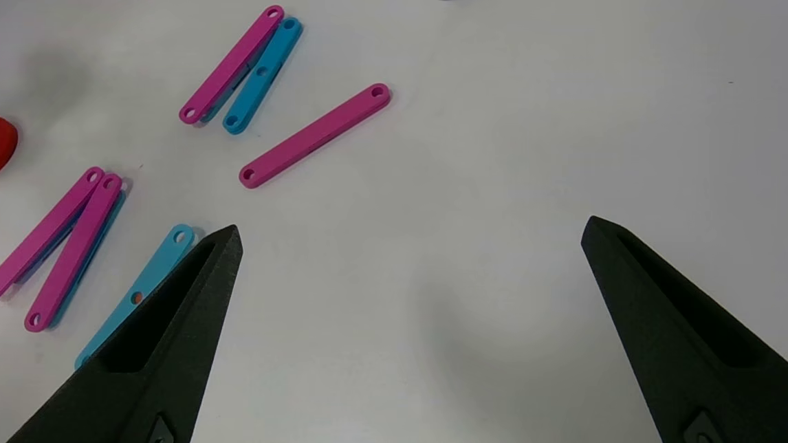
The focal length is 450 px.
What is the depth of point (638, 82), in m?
0.296
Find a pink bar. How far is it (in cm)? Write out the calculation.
Position in the image: (355, 111)
Edge pixels: (241, 182), (389, 89)
Size in the image = √((389 − 241)² + (182 − 89)²) = 175 px
Real size ≈ 12.8 cm
Distance = focal length × real size ÷ size in the image = 450 × 12.8 ÷ 175 = 32.9 cm
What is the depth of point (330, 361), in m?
0.269
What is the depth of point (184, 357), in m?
0.088
